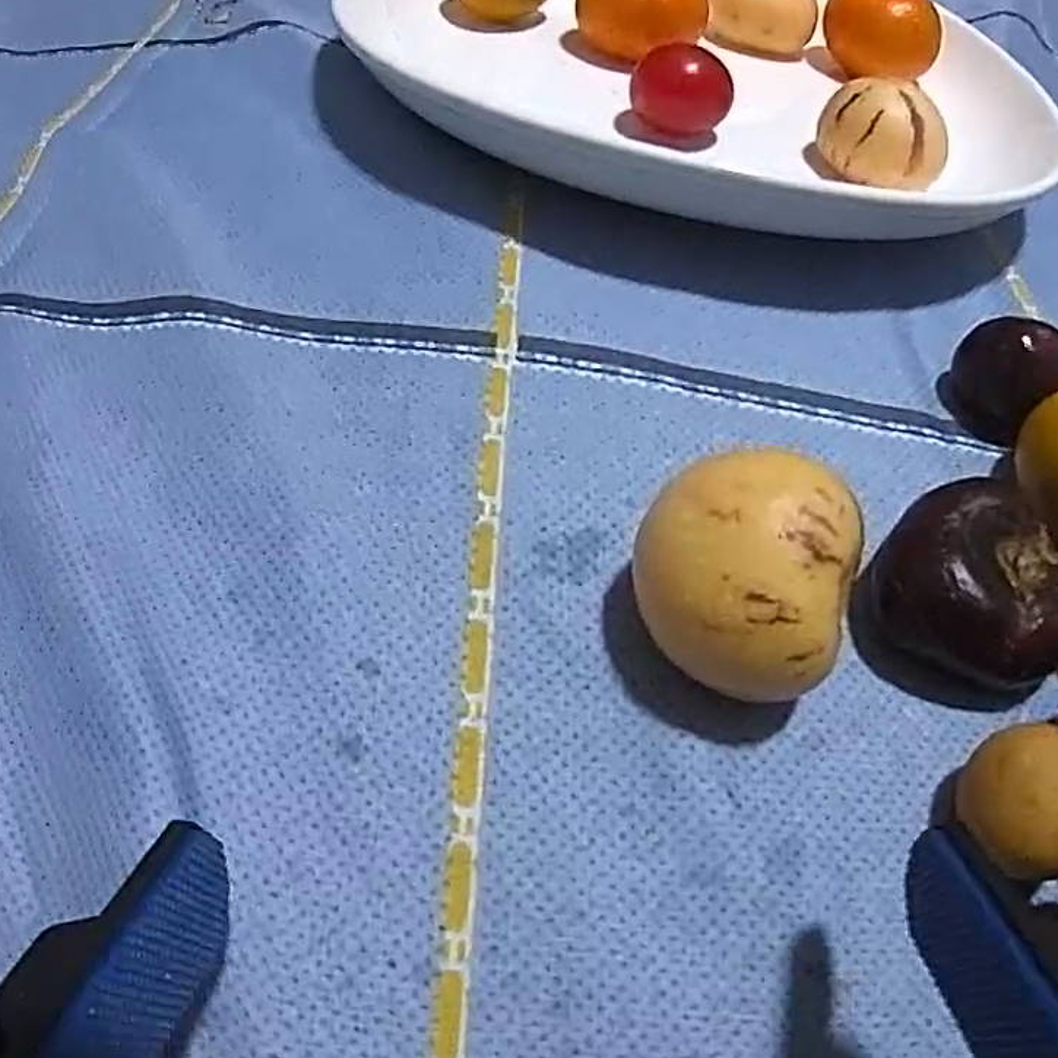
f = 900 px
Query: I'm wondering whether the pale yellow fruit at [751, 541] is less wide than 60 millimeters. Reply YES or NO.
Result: YES
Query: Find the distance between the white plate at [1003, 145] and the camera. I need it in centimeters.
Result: The white plate at [1003, 145] sits about 26.6 centimeters away.
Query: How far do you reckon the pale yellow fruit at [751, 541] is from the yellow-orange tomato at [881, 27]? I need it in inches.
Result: They're about 10.3 inches apart.
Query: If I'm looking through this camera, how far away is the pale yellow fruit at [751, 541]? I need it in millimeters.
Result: Roughly 135 millimeters from the viewpoint.
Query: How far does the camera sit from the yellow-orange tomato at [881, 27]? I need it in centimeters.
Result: Roughly 27.2 centimeters from the viewpoint.
